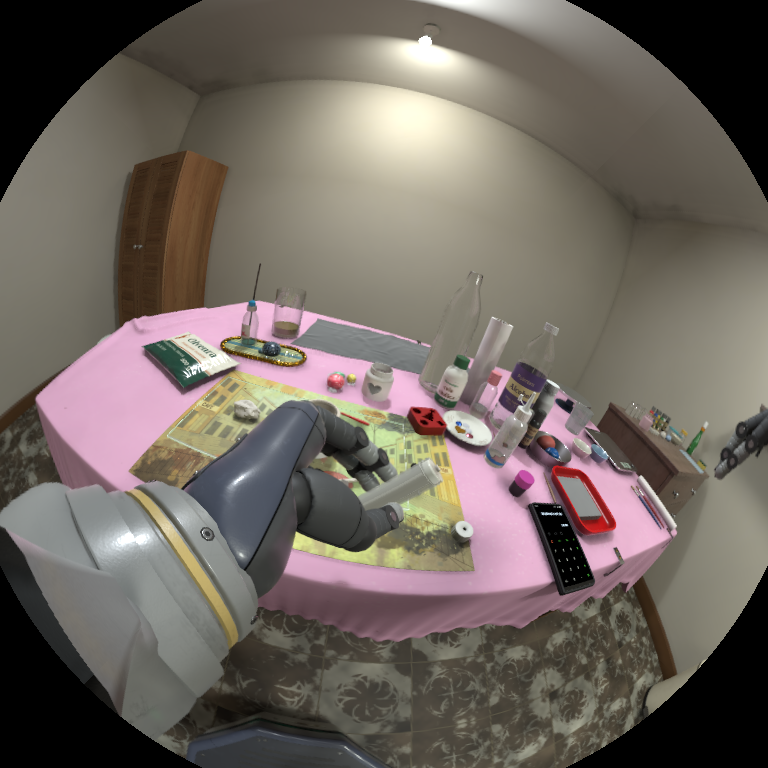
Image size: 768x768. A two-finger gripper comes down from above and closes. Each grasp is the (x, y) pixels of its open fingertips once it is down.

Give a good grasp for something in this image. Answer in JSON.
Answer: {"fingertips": [[505, 479], [528, 498]]}

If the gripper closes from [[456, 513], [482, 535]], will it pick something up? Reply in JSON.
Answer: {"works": false, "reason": "misses"}

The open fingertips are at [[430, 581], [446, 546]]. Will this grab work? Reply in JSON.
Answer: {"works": false, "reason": "misses"}

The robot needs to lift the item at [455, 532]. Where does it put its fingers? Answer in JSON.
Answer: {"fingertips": [[446, 522], [473, 546]]}

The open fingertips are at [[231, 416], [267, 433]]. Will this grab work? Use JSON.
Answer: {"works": false, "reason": "slips"}

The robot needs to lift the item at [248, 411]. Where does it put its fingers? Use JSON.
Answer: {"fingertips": [[231, 405], [266, 419]]}

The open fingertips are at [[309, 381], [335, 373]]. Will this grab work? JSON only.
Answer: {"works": false, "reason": "misses"}

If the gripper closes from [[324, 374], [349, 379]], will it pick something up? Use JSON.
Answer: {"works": false, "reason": "misses"}

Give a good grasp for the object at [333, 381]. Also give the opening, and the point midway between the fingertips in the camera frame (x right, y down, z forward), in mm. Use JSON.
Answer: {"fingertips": [[321, 382], [348, 388]], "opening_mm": 54, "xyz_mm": [-96, 2, 494]}

